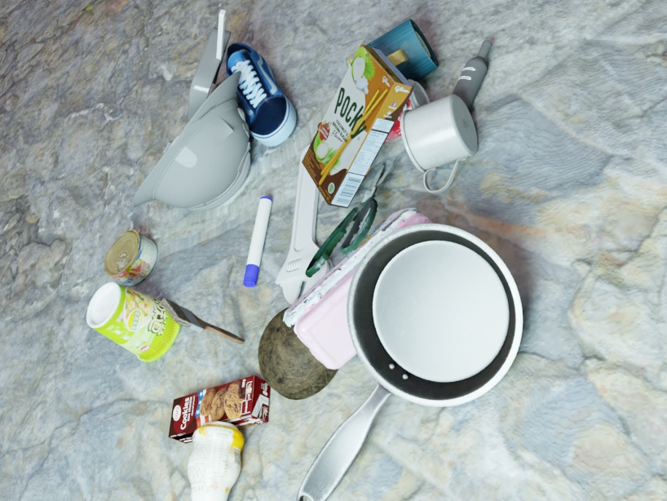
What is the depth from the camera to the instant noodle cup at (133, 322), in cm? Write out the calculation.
Edges: (92, 295), (171, 346)
Real size parallel to the image plane ≈ 13.8 cm
Apparent size = sqrt((171 - 92)^2 + (346 - 295)^2) = 94 px
Focal length ≈ 750 px
Depth = focal length * real size / apparent size = 750 * 13.8 / 94 = 110.1 cm
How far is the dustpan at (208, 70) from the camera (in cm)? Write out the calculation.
Edges: (225, 10), (189, 117)
Real size parallel to the image plane ≈ 18.7 cm
Apparent size = sqrt((225 - 189)^2 + (117 - 10)^2) = 113 px
Depth = focal length * real size / apparent size = 750 * 18.7 / 113 = 124.1 cm
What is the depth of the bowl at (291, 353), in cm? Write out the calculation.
Edges: (265, 328), (319, 391)
Real size parallel to the image plane ≈ 10.2 cm
Apparent size = sqrt((319 - 265)^2 + (391 - 328)^2) = 83 px
Depth = focal length * real size / apparent size = 750 * 10.2 / 83 = 92.2 cm
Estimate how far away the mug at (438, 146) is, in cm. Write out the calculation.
Edges: (415, 108), (448, 188)
Real size parallel to the image plane ≈ 10.7 cm
Apparent size = sqrt((448 - 415)^2 + (188 - 108)^2) = 87 px
Depth = focal length * real size / apparent size = 750 * 10.7 / 87 = 92.2 cm
